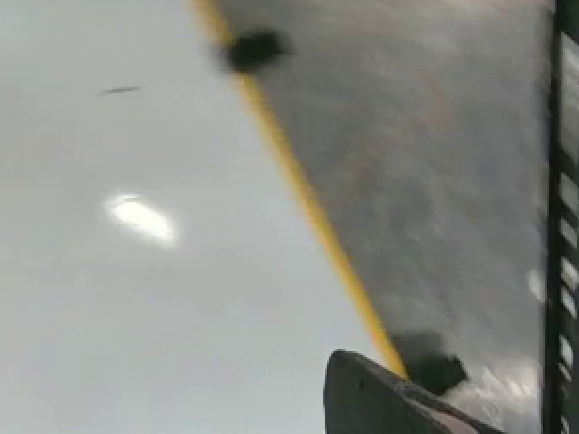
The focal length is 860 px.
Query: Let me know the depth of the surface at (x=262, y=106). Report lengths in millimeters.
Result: 374
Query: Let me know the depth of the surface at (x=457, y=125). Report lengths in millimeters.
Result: 378
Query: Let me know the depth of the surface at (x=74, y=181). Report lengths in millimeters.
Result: 307
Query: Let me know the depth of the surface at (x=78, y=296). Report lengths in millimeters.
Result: 297
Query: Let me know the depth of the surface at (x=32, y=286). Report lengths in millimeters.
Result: 288
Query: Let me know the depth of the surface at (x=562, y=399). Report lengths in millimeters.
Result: 392
